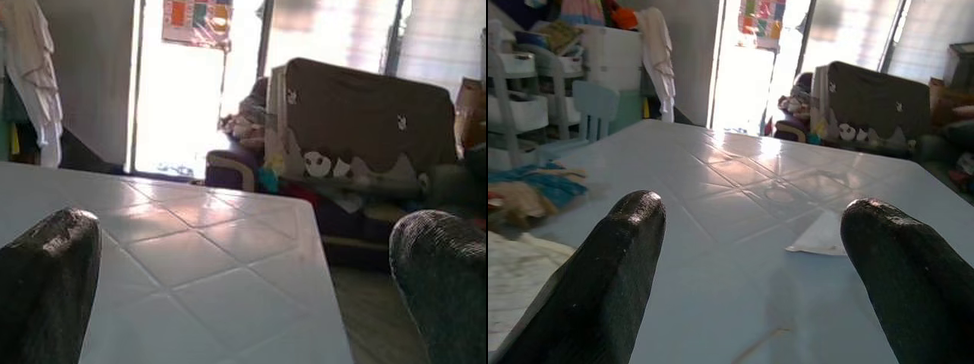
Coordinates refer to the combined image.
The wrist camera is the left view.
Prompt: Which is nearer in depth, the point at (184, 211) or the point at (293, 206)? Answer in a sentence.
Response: From the camera's viewpoint, the closer of the point at (184, 211) and the point at (293, 206) is the point at (184, 211).

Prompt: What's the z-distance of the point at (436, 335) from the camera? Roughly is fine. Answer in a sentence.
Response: From where the picture was taken, the point at (436, 335) is about 3 inches away.

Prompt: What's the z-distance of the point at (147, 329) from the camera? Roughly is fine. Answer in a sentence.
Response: Measured from the camera, the point at (147, 329) is 15 inches away.

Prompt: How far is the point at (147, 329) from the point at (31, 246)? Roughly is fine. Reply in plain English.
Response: Straight-line distance, the point at (147, 329) to the point at (31, 246): 13 inches.

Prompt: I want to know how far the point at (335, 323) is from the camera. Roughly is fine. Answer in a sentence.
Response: Seen from the camera, the point at (335, 323) lies at a depth of 17 inches.

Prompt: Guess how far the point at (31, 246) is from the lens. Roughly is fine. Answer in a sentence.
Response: In camera coordinates, the point at (31, 246) has a depth of 3 inches.

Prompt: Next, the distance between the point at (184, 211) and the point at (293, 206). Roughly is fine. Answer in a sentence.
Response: As the crow flies, the point at (184, 211) to the point at (293, 206) is 8 inches.

